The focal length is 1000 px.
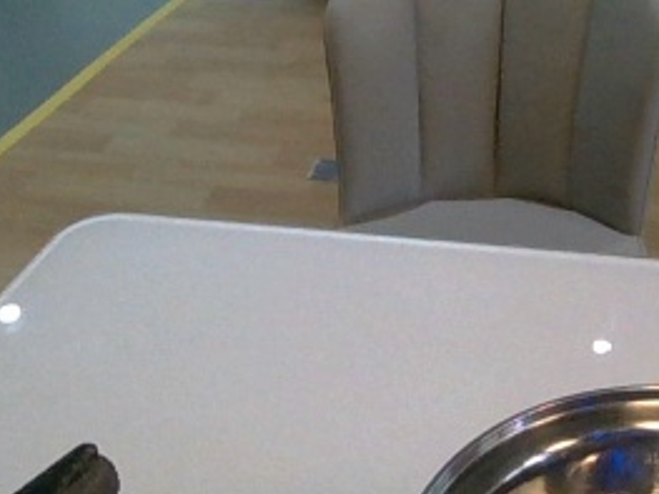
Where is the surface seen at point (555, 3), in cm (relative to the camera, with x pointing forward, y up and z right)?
(138.5, 34.0, 31.7)

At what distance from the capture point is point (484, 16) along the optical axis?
1427 mm

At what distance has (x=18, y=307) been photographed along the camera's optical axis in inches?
31.21

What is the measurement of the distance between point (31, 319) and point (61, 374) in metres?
0.079

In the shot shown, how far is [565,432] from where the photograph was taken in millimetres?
419

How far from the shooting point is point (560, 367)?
0.692 meters

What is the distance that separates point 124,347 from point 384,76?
0.779 meters

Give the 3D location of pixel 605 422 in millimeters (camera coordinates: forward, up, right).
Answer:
(422, -76, 120)

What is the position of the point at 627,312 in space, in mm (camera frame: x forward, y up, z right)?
(743, -50, 227)

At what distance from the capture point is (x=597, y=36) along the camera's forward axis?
4.443 ft

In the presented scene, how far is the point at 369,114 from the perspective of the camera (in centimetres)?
142.8

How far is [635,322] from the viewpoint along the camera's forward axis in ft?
2.396

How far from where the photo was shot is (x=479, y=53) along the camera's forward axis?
1447 mm

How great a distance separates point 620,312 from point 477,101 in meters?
0.779

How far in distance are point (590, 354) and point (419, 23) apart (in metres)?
0.830

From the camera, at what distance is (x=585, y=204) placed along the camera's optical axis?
1.450 m
